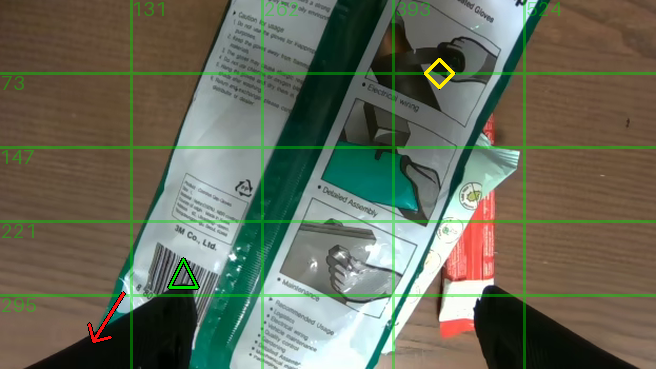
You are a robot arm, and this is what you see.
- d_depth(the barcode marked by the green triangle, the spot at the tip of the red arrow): 10 centimeters
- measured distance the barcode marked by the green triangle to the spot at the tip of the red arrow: 11 centimeters
